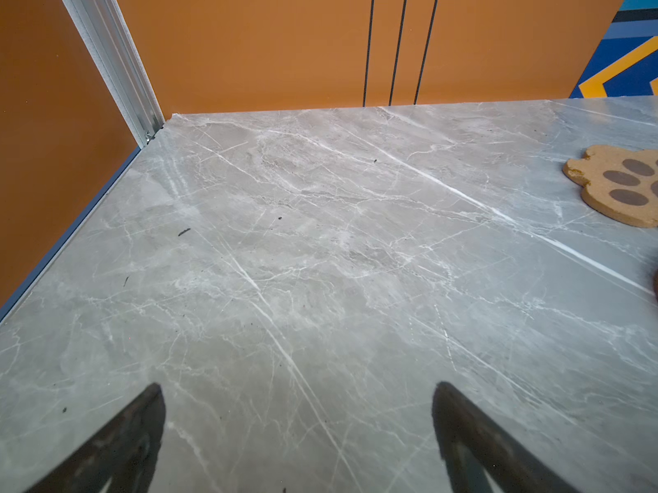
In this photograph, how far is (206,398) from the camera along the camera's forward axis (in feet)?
0.514

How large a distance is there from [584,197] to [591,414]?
177mm

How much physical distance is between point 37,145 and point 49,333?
18.7 centimetres

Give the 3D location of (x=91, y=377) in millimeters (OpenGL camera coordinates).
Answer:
(-151, -78, -161)

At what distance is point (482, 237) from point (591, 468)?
5.38 inches

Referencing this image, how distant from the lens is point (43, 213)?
238mm

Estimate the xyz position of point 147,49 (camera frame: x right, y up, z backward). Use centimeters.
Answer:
(-25.5, 25.8, -35.7)

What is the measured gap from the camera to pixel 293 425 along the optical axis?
0.494 feet

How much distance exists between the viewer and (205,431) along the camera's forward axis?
147mm

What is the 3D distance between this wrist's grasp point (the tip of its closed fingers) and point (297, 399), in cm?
7.2

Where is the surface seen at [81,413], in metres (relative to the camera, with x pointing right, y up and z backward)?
(-0.145, -0.092, -0.149)

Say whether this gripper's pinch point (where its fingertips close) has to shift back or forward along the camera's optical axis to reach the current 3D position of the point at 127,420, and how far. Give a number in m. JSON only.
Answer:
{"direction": "back", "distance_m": 0.023}

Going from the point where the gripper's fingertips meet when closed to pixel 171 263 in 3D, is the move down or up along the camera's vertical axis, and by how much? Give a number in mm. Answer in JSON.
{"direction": "up", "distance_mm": 36}

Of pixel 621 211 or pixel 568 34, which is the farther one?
pixel 568 34

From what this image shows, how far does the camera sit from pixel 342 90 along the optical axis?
15.88 inches

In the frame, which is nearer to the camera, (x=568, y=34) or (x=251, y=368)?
(x=251, y=368)

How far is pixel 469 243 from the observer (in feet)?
0.756

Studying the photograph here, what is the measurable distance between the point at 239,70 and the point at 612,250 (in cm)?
43.7

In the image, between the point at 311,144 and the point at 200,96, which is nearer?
the point at 311,144

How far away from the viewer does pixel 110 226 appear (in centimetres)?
24.5

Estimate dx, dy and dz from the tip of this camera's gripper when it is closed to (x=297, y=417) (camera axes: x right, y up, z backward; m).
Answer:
(-0.007, -0.039, -0.059)

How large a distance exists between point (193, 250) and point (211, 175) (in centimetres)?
10.4

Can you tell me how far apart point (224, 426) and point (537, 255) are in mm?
239

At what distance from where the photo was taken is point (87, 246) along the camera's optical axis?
9.08 inches

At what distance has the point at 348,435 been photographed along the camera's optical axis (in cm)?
14.8

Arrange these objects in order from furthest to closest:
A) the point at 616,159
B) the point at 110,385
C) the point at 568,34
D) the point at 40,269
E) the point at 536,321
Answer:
the point at 568,34 > the point at 616,159 > the point at 40,269 > the point at 536,321 > the point at 110,385

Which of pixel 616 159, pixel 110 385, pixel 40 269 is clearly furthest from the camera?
pixel 616 159
